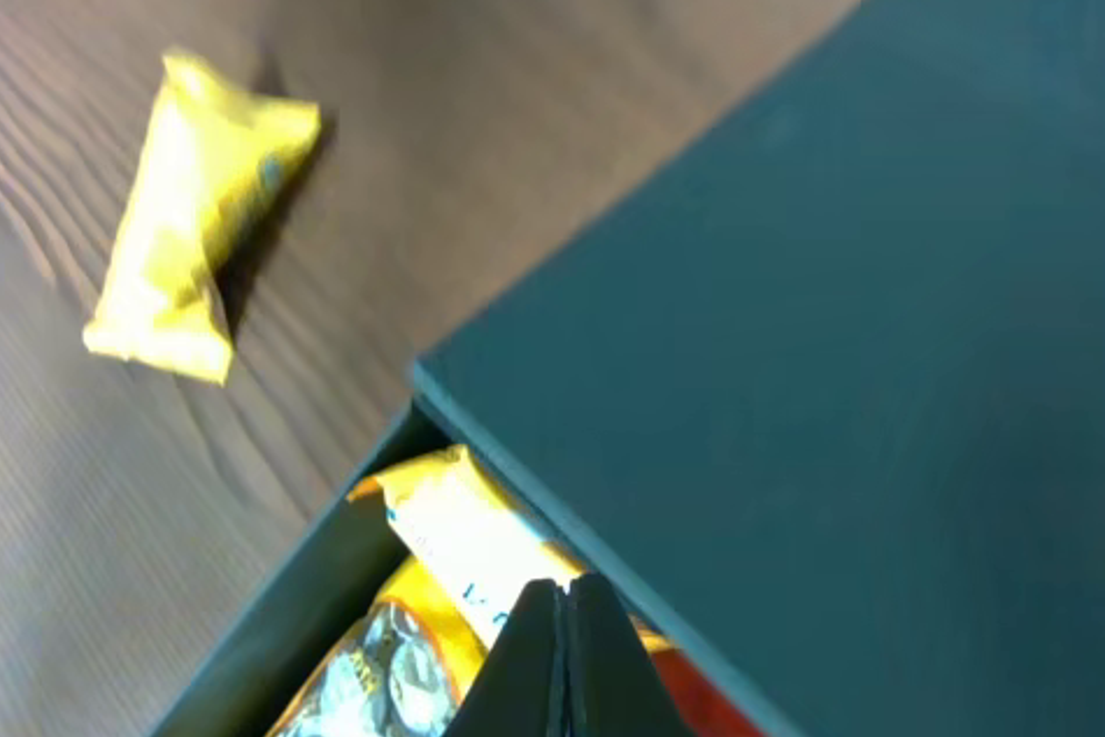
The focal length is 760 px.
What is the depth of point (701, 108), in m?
0.25
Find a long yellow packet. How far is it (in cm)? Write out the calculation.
Location: (229, 138)
Edges: (161, 367), (241, 92)
Apparent span = √((241 − 161)² + (367 − 92)²) = 286 px
Actual span ≈ 11.4 cm
Depth = focal length × actual span / apparent span = 760 × 11.4 / 286 = 30.3 cm
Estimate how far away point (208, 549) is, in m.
0.29
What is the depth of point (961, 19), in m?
0.22
